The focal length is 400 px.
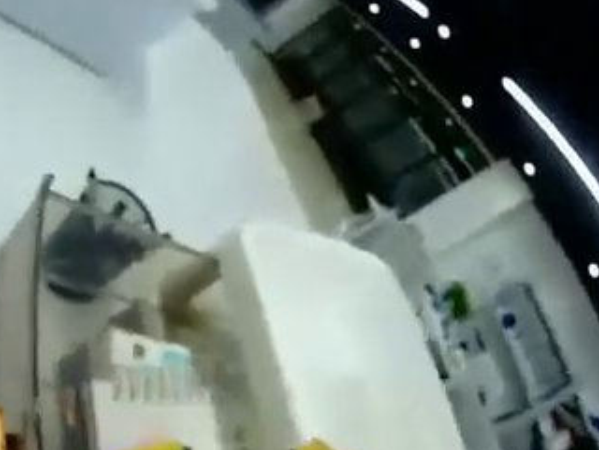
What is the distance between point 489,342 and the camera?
442.6 cm

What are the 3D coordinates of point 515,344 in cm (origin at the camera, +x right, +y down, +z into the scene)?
(271.6, 137.1, 422.5)

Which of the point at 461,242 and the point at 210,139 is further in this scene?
the point at 461,242

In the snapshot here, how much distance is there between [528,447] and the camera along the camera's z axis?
11.357 feet

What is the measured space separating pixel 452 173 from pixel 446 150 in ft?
1.01

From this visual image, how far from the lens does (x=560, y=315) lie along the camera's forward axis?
4063mm

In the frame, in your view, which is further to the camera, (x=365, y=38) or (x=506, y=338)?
(x=365, y=38)

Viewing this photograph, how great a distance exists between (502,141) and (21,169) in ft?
17.54

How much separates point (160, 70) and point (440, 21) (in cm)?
448.8

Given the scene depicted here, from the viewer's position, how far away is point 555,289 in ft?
13.85

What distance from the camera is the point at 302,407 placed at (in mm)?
166

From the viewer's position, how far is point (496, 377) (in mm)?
2973

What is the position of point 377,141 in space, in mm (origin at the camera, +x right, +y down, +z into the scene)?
(1086, -1157, 5354)

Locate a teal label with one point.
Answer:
(150,353)

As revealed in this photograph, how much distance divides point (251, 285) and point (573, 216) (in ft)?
16.56

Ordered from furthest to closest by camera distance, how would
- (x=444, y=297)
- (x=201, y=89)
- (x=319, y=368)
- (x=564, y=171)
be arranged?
(x=564, y=171) → (x=444, y=297) → (x=201, y=89) → (x=319, y=368)

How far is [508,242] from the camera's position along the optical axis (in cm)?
470.6

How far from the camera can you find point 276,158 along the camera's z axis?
1.30m
